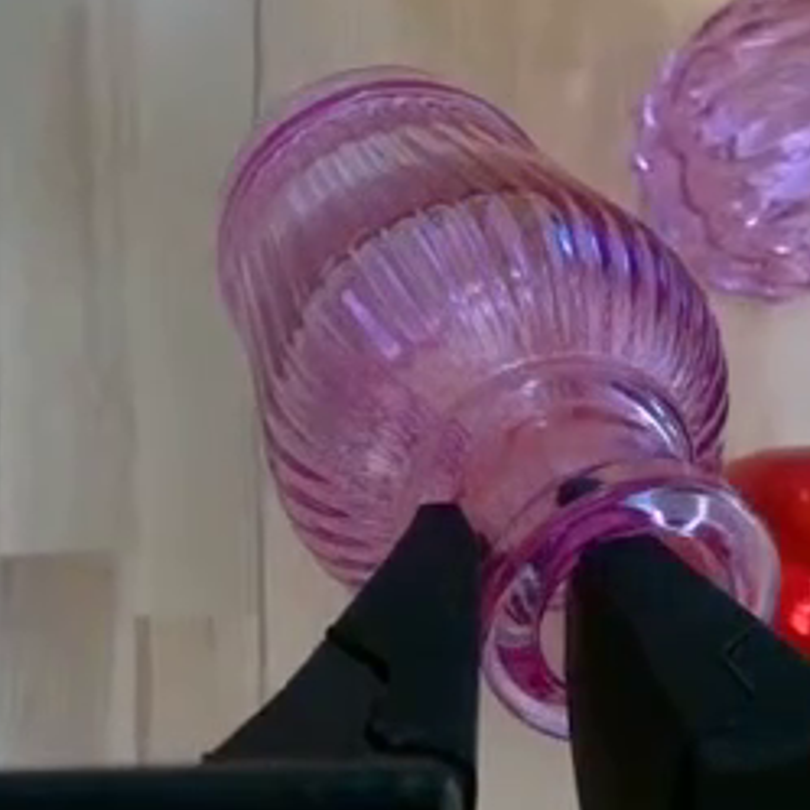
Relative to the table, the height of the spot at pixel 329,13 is 0.00 meters.
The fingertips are 0.12 meters off the table.
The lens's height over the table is 0.22 meters.
